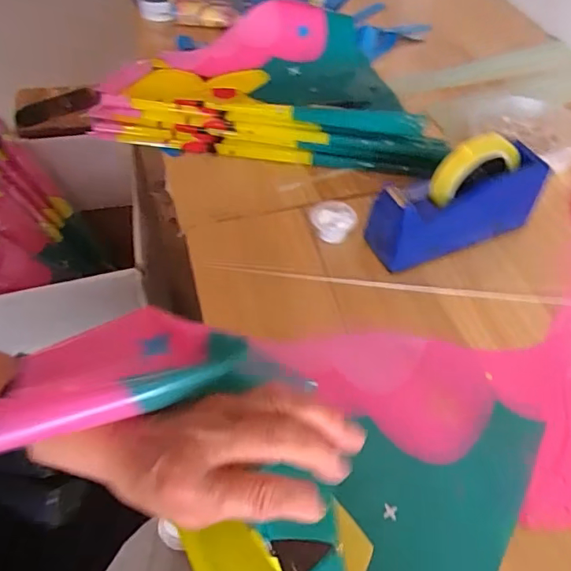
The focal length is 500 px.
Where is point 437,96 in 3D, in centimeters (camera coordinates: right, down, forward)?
(25.2, -31.3, 82.5)

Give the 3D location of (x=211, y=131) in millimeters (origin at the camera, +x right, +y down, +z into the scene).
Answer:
(-111, -231, 744)

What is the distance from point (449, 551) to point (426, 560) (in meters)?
0.020

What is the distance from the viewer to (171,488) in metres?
0.241

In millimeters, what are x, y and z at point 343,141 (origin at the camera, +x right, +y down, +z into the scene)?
(83, -205, 708)

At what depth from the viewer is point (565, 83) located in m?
0.872

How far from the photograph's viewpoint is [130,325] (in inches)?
13.31

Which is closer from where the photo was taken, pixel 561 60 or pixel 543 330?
pixel 543 330

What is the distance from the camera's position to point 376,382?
1.625 ft

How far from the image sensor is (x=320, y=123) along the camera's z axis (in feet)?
2.331

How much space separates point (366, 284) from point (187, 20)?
71.8 cm

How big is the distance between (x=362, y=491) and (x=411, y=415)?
0.086 meters

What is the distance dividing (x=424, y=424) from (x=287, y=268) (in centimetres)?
23.2

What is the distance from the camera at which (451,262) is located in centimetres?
59.7

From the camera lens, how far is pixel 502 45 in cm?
106.3

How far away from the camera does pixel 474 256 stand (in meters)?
0.606

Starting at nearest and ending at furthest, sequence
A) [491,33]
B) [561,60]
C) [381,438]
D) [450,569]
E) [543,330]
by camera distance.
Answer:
1. [450,569]
2. [381,438]
3. [543,330]
4. [561,60]
5. [491,33]

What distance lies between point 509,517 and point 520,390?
0.417 ft

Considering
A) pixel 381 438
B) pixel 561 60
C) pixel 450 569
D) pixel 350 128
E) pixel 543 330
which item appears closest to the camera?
pixel 450 569

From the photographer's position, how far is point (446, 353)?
52.3cm

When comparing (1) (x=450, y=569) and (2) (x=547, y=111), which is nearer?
(1) (x=450, y=569)

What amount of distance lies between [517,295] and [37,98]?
1.282 meters

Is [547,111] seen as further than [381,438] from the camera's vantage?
Yes
